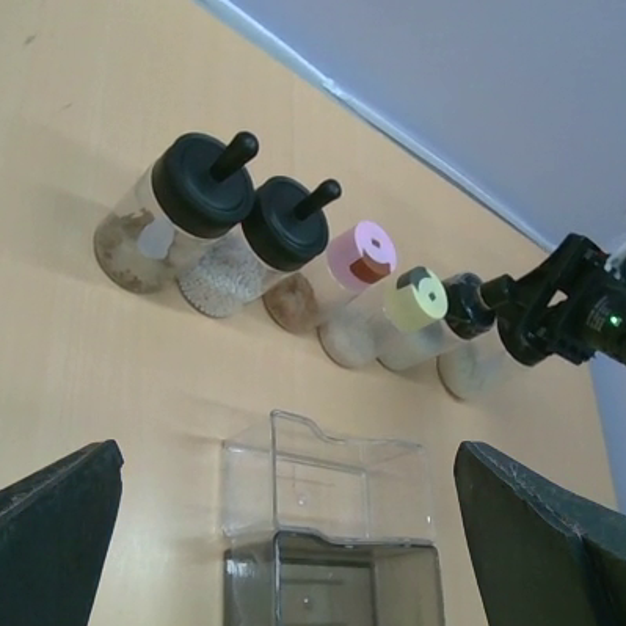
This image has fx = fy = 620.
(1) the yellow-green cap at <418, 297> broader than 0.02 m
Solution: yes
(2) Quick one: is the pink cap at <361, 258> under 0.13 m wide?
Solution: yes
